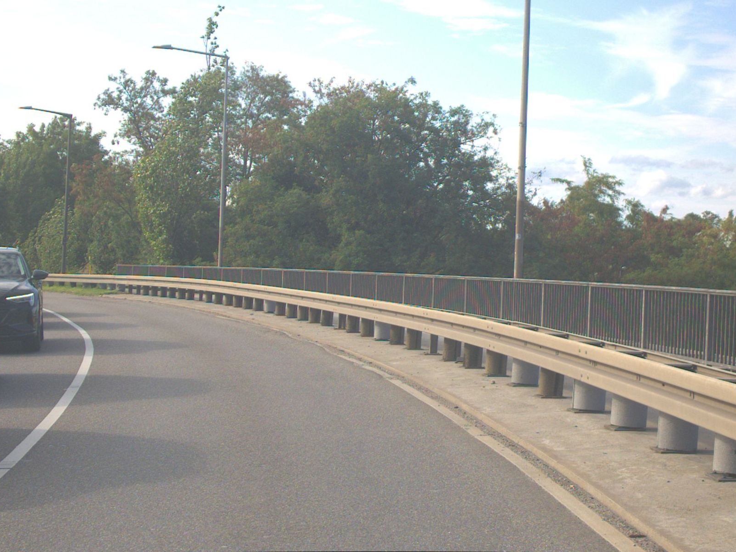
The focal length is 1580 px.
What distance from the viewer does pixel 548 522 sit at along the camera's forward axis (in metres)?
8.78

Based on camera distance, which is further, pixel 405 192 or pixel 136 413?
pixel 405 192

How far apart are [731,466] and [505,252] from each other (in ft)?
163

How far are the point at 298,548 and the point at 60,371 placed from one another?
12.3m

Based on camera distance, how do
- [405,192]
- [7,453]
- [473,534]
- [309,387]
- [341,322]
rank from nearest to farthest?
[473,534] → [7,453] → [309,387] → [341,322] → [405,192]

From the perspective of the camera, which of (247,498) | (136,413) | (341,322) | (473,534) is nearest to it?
(473,534)

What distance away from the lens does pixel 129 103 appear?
222 feet

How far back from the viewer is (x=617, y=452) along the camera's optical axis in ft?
37.0

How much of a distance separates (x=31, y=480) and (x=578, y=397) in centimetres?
628

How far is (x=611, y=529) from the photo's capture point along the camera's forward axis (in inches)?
342

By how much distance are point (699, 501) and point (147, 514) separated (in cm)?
321

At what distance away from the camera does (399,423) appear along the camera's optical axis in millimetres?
13898

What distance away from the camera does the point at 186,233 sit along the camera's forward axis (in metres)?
64.2

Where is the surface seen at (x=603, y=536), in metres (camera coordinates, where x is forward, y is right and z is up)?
(8.47, 1.26, -1.39)

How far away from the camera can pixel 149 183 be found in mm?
68748

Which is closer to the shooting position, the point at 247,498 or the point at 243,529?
the point at 243,529

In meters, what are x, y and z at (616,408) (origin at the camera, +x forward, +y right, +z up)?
(13.48, 2.13, -1.13)

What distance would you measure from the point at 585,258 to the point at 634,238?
836cm

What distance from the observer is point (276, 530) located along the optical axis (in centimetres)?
861

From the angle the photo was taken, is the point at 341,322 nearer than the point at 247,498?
No

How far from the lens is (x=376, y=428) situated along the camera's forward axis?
13549 mm

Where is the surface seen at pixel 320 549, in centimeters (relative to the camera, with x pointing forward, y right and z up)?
(805, -24, -138)

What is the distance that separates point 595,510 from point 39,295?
16.0m
